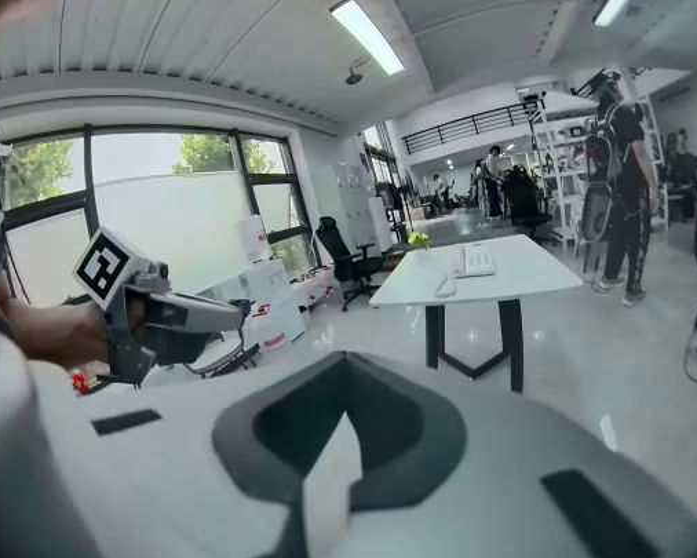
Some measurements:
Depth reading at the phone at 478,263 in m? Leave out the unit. 0.72
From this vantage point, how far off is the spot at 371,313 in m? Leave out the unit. 2.31
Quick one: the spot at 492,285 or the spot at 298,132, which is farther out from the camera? spot at 298,132
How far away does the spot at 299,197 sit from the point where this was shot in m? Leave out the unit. 3.14
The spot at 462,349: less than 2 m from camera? yes
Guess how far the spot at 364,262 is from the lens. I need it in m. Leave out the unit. 2.56
